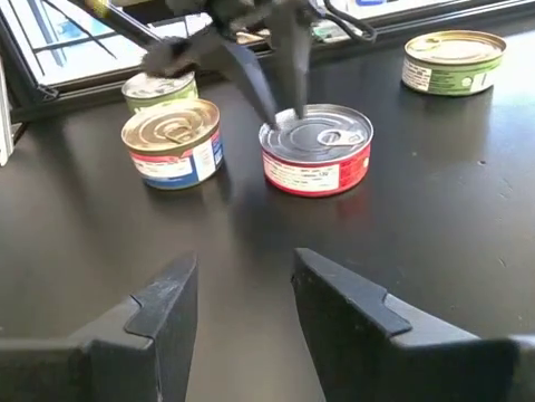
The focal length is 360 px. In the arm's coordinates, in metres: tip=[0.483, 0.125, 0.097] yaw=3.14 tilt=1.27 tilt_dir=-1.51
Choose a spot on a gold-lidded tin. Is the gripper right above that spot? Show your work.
Gold-lidded tin: at (171, 133)
Spot straight below the gripper: below the image
Offset right in the image: about -0.058 m
Offset up in the image: about 0.196 m
Image right, in the arm's axes = (cos(yaw), sin(yaw)) = (cos(3.14), sin(3.14)) = (-1.000, 0.002)
Image up, in the arm's axes = (-sin(yaw), cos(yaw)) = (-0.002, -1.000)
Move = offset right * image right + offset up * image up = -0.058 * (-1.000, 0.002) + 0.196 * (-0.002, -1.000) = (0.058, -0.196) m
New position = tip + move = (0.483, 0.125) + (0.058, -0.196) = (0.541, -0.071) m
Distance to move = sqrt(0.058^2 + (-0.196)^2) = 0.204 m
Lined up (within 0.02 m)? 0.204 >= 0.02, so no
